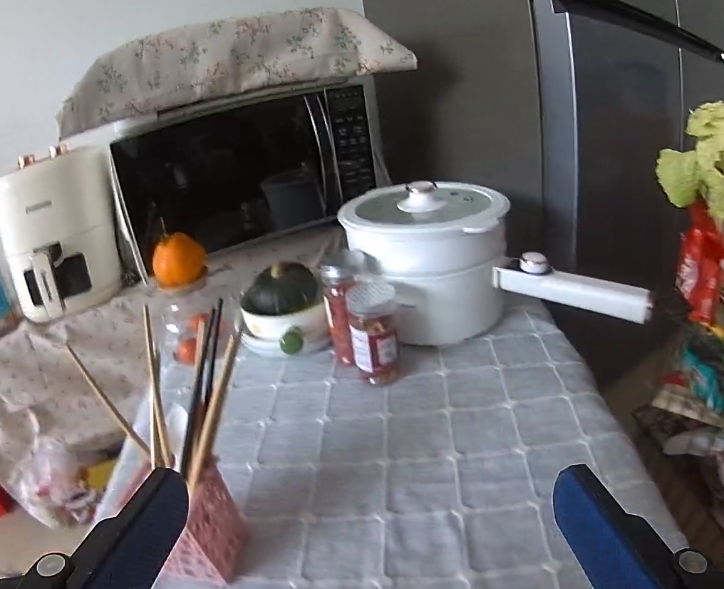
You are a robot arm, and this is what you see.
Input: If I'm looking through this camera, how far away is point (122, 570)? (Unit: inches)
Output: About 2.6in from the camera.
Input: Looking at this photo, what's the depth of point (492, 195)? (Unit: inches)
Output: The camera is 23.7in from point (492, 195).
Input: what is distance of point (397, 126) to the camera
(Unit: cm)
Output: Estimated at 100.8cm.
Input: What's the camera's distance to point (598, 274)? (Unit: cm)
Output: Estimated at 70.8cm.
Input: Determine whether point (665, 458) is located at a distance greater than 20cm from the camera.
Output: Yes
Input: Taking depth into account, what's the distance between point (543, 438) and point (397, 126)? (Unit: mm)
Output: Approximately 818mm.
